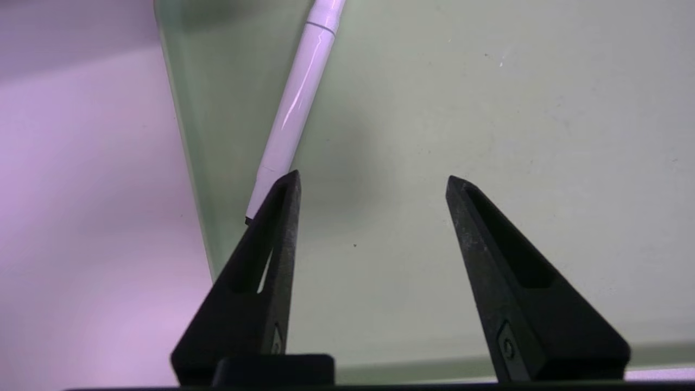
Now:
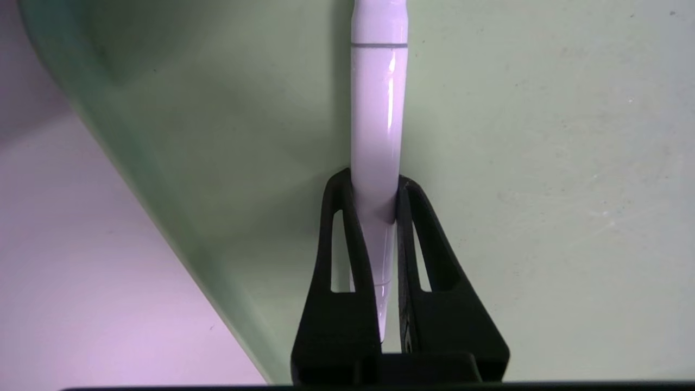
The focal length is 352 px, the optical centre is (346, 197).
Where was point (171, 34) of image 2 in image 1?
[223, 14]
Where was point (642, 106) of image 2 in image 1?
[475, 104]
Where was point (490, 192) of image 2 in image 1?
[383, 143]
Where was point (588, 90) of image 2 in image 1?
[443, 88]
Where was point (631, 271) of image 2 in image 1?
hidden
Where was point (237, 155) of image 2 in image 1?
[237, 88]
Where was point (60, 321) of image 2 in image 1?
[82, 187]
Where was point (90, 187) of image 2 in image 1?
[144, 92]
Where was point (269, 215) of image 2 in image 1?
[245, 132]
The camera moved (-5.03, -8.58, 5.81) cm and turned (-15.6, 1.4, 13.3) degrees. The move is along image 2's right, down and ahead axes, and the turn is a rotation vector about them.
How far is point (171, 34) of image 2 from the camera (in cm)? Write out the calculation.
Match in image 1: (223, 14)
Lens distortion: small
Without the rotation = (223, 14) rotated by (15.6, -1.4, -13.3) degrees = (128, -89)
Disparity in y = -89 - 34 = -123 px
Pixels from centre = -89 - 197 = -286 px
Depth = (focal length · move down - pixels from centre · move ahead) / disparity = (352 · (-8.58) - (-286) · 5.81) / (-123) = (-3020.16 - (-1661.66)) / (-123) = -1358.5 / (-123) = 11.0 cm
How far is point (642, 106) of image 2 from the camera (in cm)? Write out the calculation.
Match in image 1: (475, 104)
Lens distortion: small
Without the rotation = (475, 104) rotated by (15.6, -1.4, -13.3) degrees = (442, -39)
Disparity in x = 442 - 642 = -200 px
Pixels from centre = 442 - 346 = 96 px
Depth = (focal length · move right - pixels from centre · move ahead) / disparity = (352 · (-5.03) - 96 · 5.81) / (-200) = (-1770.56 - 557.76) / (-200) = -2328.32 / (-200) = 11.6 cm
